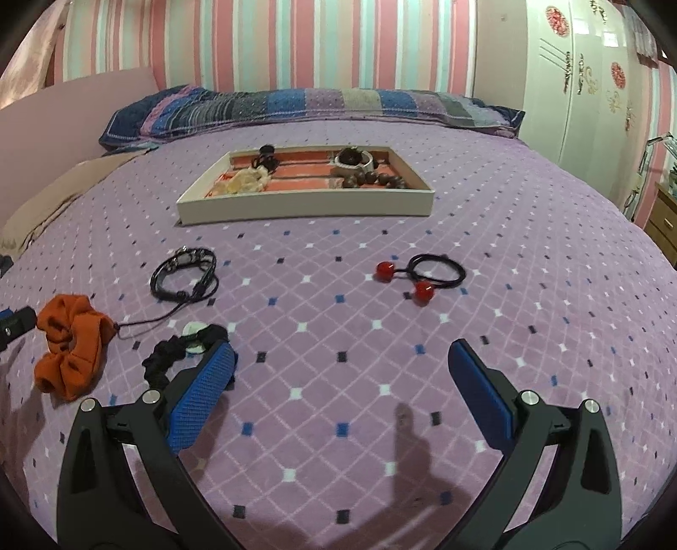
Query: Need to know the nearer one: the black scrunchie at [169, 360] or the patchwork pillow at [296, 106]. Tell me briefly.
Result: The closer one is the black scrunchie.
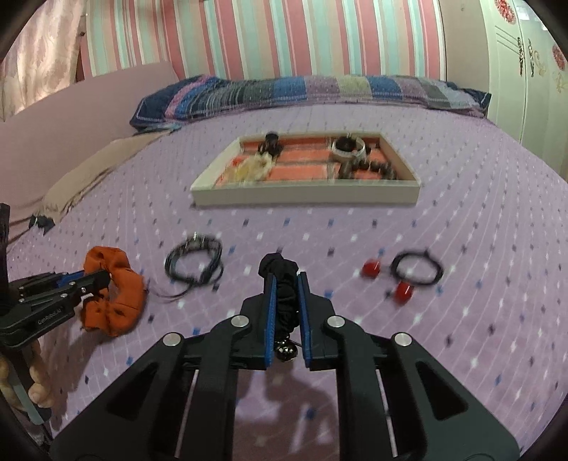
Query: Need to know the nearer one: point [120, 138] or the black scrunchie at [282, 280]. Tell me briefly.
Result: The closer one is the black scrunchie at [282, 280].
